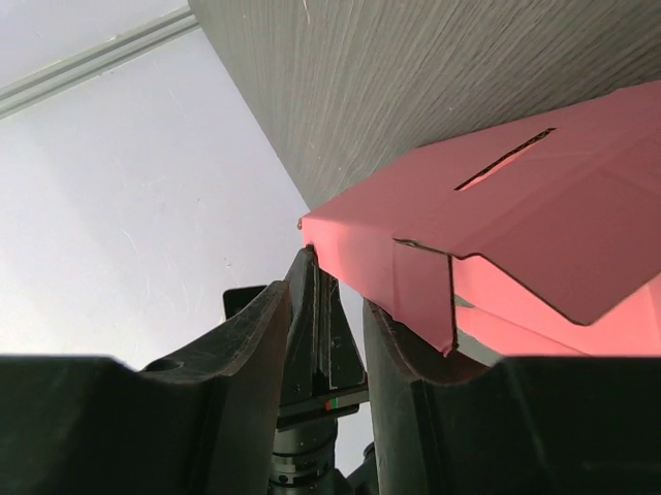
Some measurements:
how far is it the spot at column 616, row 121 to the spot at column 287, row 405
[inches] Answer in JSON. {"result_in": 7.1}
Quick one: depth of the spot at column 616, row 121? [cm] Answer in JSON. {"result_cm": 10.0}
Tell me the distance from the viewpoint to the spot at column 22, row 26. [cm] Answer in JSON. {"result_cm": 57.6}
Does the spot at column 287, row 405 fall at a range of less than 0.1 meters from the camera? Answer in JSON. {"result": false}
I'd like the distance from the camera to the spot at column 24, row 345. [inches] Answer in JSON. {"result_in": 25.8}
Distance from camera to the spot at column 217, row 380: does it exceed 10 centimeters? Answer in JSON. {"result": false}
